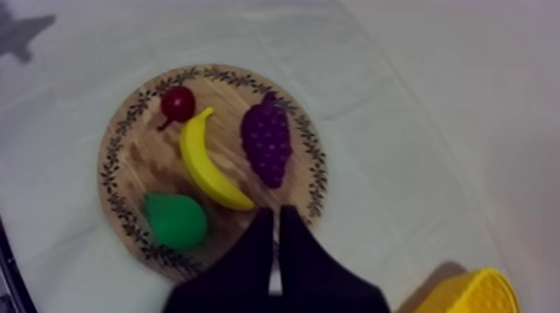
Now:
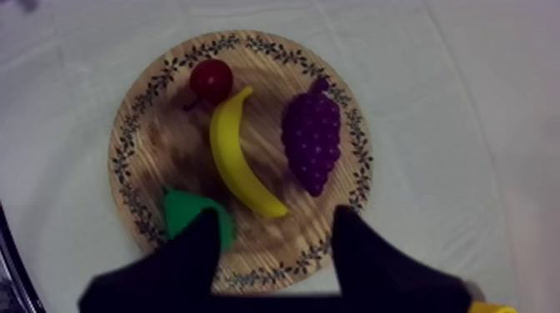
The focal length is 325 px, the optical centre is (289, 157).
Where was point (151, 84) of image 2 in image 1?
[130, 112]
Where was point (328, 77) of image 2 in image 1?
[276, 92]
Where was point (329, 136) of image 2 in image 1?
[280, 134]
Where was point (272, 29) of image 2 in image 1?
[224, 62]
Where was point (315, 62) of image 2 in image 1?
[263, 83]
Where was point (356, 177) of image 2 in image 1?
[312, 172]
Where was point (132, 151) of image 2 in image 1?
[117, 167]
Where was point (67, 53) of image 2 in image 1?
[59, 93]
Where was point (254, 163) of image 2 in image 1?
[221, 168]
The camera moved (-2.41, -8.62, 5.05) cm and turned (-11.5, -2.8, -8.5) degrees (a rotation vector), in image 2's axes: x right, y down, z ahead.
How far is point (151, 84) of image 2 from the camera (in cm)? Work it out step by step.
Same point in image 1: (130, 112)
Lens distortion: too large to triangulate
Depth by eye ≈ 33.2 cm
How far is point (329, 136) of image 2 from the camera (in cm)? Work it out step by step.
Same point in image 1: (280, 134)
Lens distortion: small
Without the rotation = (280, 134) rotated by (11.5, 2.8, 8.5) degrees = (304, 67)
Shift in y = 67 − 136 = -69 px
Pixels from centre = 67 − 157 = -90 px
Depth = (focal length × move down − pixels from centre × move ahead) ÷ shift = (325 × (-8.62) − (-90) × 5.05) ÷ (-69) = (-2801.5 − (-454.5)) ÷ (-69) = -2347 ÷ (-69) = 34.0 cm
